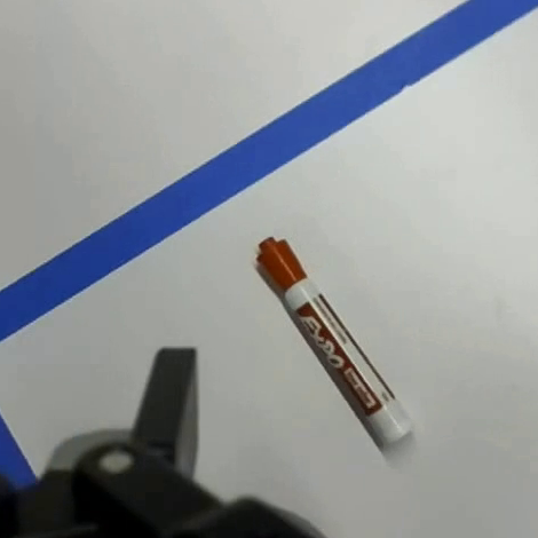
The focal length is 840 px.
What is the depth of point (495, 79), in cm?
44.2
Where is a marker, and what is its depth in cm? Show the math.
Pixel: (335, 349)
Edge pixels: (262, 240), (400, 441)
Span in pixels = √((400 - 262)² + (441 - 240)²) = 244 px
True span ≈ 12.4 cm
Distance = focal length · true span / span in pixels = 840 · 12.4 / 244 = 42.7 cm
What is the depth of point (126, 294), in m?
0.450
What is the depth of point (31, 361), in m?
0.452
